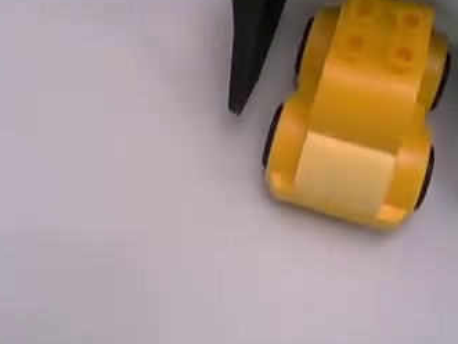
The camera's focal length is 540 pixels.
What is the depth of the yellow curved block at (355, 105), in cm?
20.2
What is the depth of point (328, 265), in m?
0.206
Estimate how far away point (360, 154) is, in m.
0.190
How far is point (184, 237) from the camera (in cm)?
21.3
